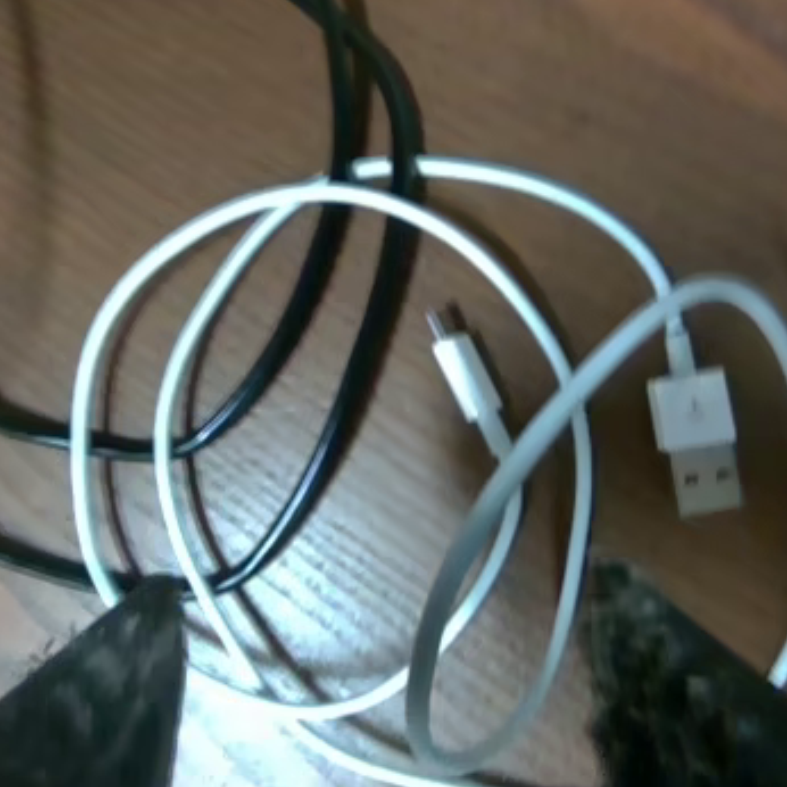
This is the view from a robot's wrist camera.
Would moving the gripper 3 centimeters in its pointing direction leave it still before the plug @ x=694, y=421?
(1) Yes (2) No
1
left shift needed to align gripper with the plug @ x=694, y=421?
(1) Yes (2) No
2
